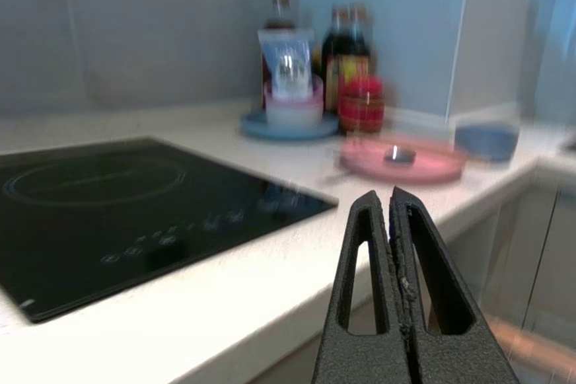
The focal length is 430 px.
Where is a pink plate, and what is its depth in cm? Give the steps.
Position in the image: (437, 165)
Opposite edges: (340, 154), (463, 166)
Apparent span = sqrt((463 - 340)**2 + (166 - 154)**2) = 124 px
True span ~ 18.6 cm
Distance = focal length * true span / apparent span = 430 * 18.6 / 124 = 64.5 cm
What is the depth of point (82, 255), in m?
0.350
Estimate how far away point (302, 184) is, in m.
0.576
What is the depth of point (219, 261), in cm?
36.4
